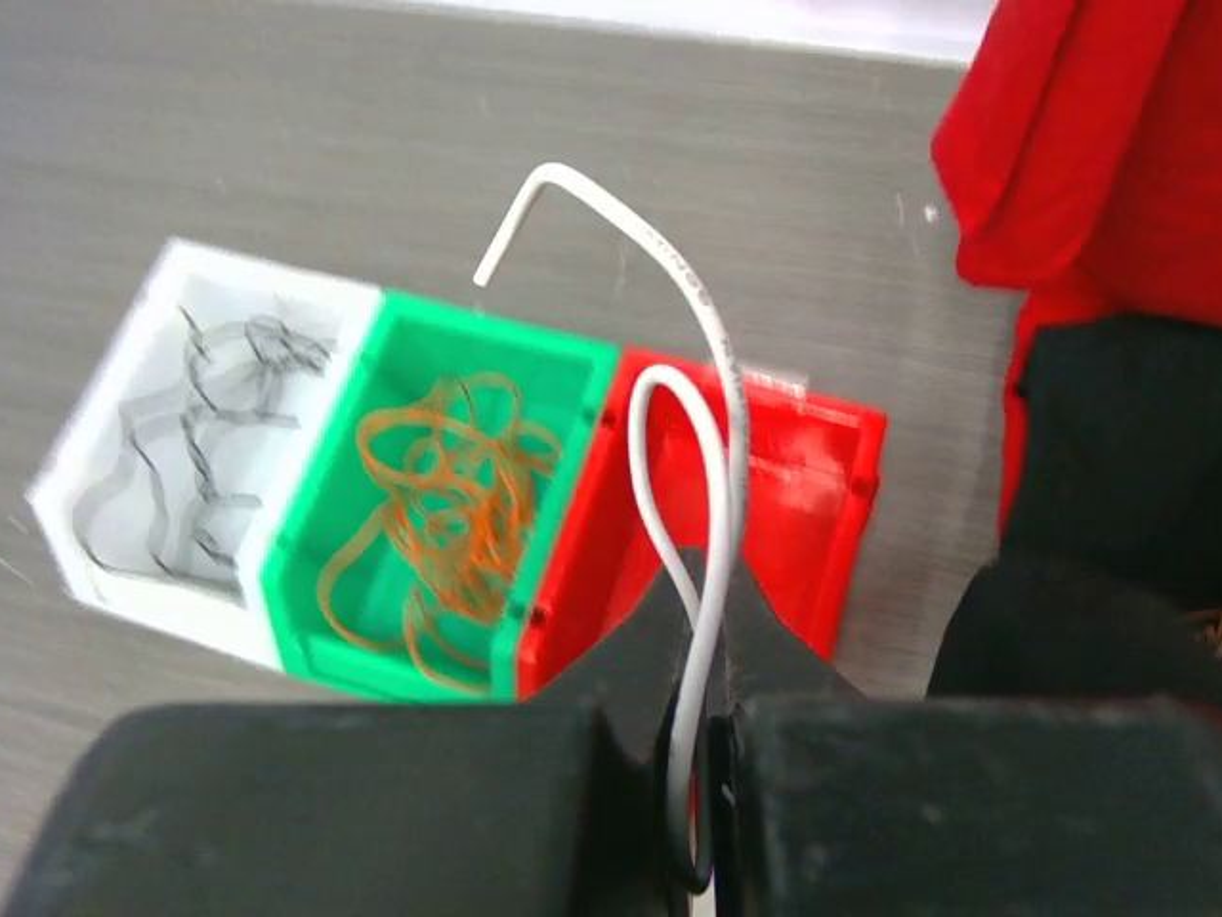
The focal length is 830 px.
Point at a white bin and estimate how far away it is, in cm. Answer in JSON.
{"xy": [272, 310], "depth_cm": 41.4}
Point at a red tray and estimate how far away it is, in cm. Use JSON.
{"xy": [816, 434], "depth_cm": 37.3}
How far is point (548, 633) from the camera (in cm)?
33.6
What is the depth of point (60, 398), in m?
0.48
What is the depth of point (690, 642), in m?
0.10
